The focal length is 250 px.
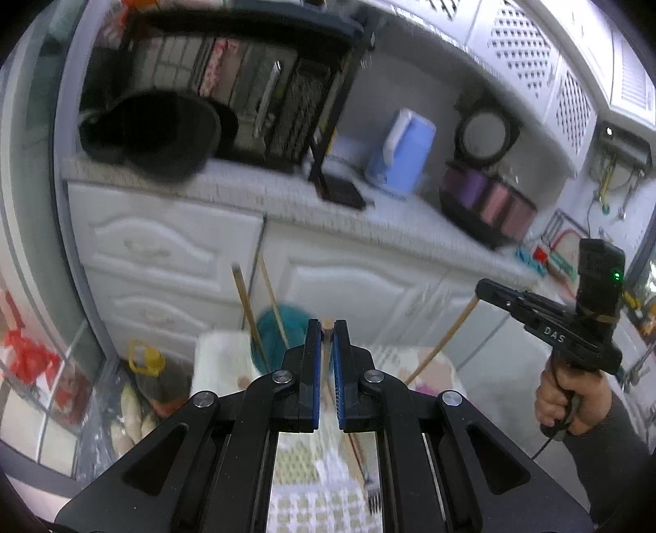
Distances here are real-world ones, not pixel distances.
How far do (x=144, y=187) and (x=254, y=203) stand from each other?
0.208 meters

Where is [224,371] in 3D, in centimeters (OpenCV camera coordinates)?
(-16.7, 17.4, 37.7)

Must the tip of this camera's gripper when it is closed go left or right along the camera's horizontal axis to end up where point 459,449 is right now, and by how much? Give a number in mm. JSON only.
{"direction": "right", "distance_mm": 33}

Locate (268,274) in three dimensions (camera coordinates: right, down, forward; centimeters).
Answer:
(-11.3, 1.2, 51.0)

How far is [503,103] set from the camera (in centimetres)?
53.0

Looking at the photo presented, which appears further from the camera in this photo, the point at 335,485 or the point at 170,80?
the point at 170,80

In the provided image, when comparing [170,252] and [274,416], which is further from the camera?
[170,252]

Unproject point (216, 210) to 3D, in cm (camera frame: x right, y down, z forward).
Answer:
(-18.1, -9.7, 39.4)

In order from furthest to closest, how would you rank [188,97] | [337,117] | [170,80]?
[170,80] → [337,117] → [188,97]

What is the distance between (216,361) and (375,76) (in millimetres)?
907

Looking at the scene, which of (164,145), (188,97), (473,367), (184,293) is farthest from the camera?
(473,367)

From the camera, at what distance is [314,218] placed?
42.7cm

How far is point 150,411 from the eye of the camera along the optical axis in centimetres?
57.7

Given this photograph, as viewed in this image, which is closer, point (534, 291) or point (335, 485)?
point (335, 485)

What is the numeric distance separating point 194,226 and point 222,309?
0.212 meters

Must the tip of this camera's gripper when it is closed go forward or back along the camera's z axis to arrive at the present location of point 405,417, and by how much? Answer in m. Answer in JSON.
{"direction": "back", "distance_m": 0.073}

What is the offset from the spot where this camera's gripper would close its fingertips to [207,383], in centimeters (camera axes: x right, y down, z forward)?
(-18.7, 15.2, 21.7)

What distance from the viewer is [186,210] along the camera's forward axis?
0.384 metres

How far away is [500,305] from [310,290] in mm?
405

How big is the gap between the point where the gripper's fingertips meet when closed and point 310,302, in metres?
0.442

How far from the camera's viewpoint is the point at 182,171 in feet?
1.111

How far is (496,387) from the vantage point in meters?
0.723

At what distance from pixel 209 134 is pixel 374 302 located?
503 millimetres

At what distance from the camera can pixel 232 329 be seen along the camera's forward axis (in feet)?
1.920

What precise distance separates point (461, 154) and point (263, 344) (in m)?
0.857

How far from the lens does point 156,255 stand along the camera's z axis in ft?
1.394

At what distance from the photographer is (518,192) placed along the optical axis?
50.9cm
